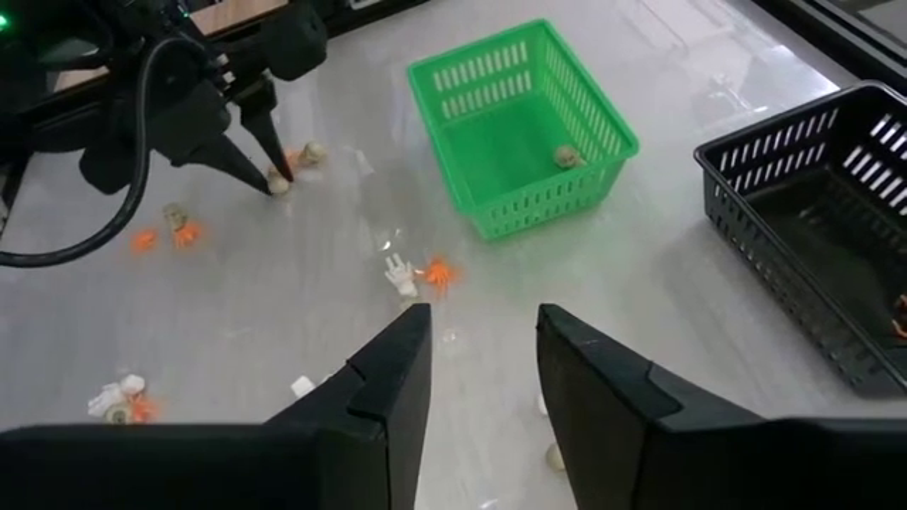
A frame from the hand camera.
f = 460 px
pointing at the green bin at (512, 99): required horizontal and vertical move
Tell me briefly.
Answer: Approximately 0.040 meters to the right and 0.040 meters up.
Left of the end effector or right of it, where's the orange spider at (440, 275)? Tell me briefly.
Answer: My answer: left.
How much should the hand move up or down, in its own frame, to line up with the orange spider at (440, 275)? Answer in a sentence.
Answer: The up/down offset of the orange spider at (440, 275) from the tool axis, in the gripper frame, is 0.068 meters down.
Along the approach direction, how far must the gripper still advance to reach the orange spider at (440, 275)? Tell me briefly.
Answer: About 0.191 meters.
